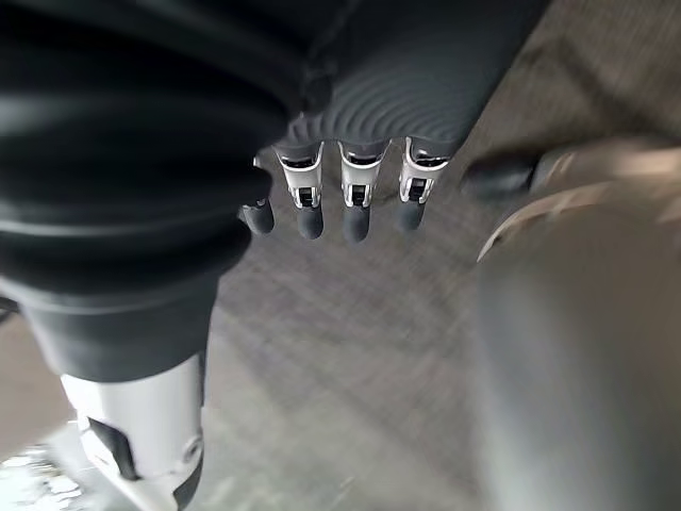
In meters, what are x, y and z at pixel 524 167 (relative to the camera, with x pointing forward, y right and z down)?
(0.524, 0.312, -0.166)

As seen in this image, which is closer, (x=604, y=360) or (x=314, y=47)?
(x=314, y=47)

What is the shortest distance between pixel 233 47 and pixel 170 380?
0.059m

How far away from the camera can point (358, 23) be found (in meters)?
0.063

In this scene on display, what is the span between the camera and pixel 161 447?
0.070m

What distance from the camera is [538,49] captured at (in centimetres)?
46.9

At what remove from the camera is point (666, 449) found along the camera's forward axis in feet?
0.394

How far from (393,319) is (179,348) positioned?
2.220ft

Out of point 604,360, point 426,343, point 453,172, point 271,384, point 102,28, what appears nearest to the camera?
point 102,28

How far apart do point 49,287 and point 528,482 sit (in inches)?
7.27

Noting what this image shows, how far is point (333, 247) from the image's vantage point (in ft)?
2.263

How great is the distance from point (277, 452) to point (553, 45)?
45.45 inches

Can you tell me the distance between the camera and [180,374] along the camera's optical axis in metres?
0.068

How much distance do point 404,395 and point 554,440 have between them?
2.234 ft

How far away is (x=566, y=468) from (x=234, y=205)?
165 millimetres

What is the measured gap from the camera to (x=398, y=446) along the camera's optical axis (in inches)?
33.99

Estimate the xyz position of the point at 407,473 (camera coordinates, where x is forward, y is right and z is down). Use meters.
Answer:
(0.891, 0.218, 0.527)

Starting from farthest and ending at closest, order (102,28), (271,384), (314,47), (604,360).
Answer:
(271,384), (604,360), (314,47), (102,28)

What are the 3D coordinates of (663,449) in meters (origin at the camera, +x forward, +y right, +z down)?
(0.121, 0.125, 0.065)

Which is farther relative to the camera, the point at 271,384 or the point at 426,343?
the point at 271,384

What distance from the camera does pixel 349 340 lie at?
77.4 cm

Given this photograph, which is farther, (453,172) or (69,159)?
(453,172)

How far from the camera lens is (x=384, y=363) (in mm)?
769
